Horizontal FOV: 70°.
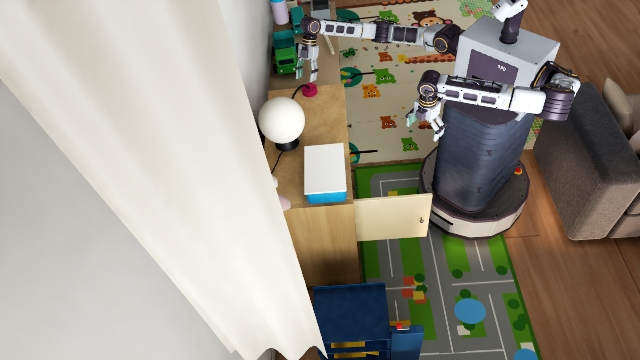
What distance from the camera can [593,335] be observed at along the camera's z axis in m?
2.214

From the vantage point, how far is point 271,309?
1135 mm

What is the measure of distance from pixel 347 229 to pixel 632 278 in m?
1.557

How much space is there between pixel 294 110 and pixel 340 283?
3.444 feet

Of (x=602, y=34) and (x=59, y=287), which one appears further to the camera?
(x=602, y=34)

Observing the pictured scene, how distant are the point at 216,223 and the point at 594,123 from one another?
2.166 metres

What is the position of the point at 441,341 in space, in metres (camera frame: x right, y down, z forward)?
(0.607, 0.807, 2.270)

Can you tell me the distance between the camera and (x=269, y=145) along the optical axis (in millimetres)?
2164

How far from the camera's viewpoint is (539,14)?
3807 millimetres

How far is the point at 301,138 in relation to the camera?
2.169m

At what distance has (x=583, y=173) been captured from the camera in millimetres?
2263

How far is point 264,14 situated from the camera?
2912mm

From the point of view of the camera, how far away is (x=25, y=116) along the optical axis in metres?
0.677

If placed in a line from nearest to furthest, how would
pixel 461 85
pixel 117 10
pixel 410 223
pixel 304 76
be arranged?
pixel 117 10
pixel 461 85
pixel 410 223
pixel 304 76

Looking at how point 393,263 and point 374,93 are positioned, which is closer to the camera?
point 393,263

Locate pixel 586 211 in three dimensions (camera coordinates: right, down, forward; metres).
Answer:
(1.338, 0.158, 2.282)

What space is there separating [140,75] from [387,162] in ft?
8.336

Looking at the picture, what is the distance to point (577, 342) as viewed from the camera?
2203 millimetres

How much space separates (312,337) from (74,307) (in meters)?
0.817

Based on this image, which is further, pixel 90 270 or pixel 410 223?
pixel 410 223

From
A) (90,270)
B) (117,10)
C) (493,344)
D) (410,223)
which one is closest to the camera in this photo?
(117,10)

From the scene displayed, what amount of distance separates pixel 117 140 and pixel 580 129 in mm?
2274

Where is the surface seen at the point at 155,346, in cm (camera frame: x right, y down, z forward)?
(-37.3, 37.8, 103.2)
